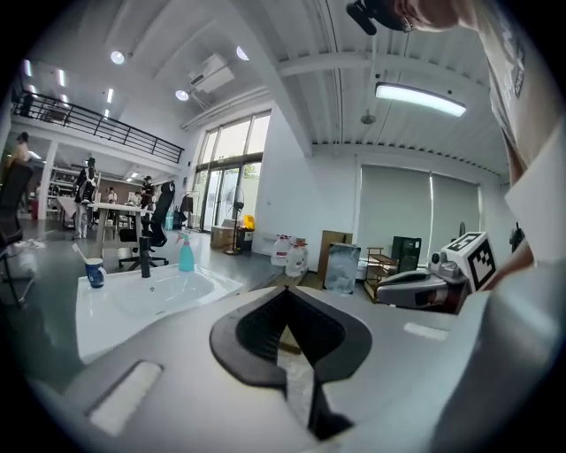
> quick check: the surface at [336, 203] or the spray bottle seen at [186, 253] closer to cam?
The spray bottle seen at [186, 253], I think.
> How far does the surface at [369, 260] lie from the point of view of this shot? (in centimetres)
Close to 234cm.
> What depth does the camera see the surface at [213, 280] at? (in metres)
Estimated at 0.56m.
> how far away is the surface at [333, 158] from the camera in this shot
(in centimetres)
About 266cm from the camera.
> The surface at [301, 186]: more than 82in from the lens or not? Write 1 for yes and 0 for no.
1
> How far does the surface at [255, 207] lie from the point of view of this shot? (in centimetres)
Its depth is about 362cm.
